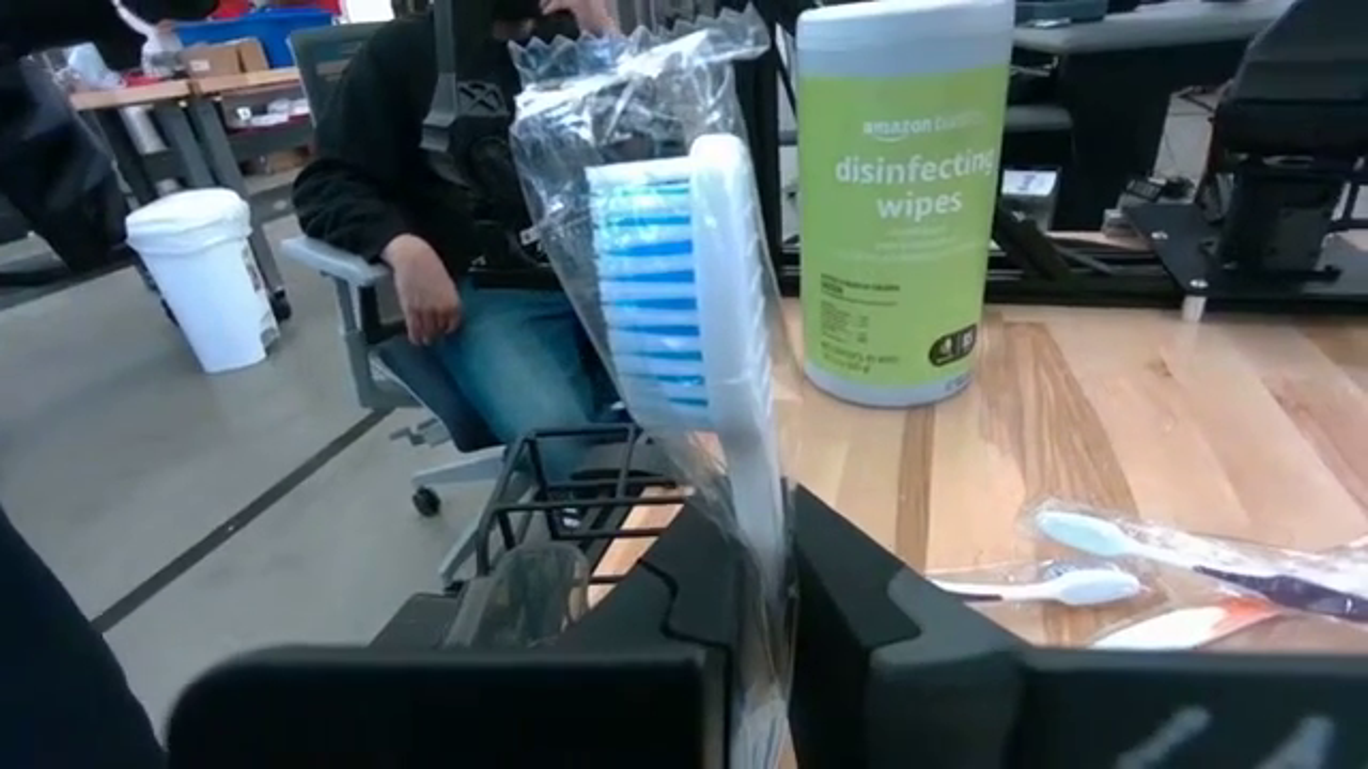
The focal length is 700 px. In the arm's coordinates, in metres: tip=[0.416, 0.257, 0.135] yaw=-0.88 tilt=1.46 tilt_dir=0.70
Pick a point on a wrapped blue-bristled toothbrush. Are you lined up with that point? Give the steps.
Wrapped blue-bristled toothbrush: pixel (685, 300)
Going straight down, the gripper lands: below the image
Gap right in the image ≈ -0.005 m
Gap up in the image ≈ -0.018 m (measured in the arm's xy plane; from this camera angle, the point appears above the landing spot)
Image right, in the arm's axes = (cos(yaw), sin(yaw)) = (cos(-0.88), sin(-0.88)) = (0.637, -0.771)
Image up, in the arm's axes = (-sin(yaw), cos(yaw)) = (0.771, 0.637)
Move = gap right * image right + gap up * image up = -0.005 * (0.637, -0.771) + (-0.018) * (0.771, 0.637) = (-0.017, -0.008) m
Target = tip + move = (0.416, 0.257) + (-0.017, -0.008) = (0.399, 0.249) m
Distance to move = sqrt((-0.017)^2 + (-0.008)^2) = 0.019 m
Lined up (within 0.02 m)? 0.019 < 0.02, so yes
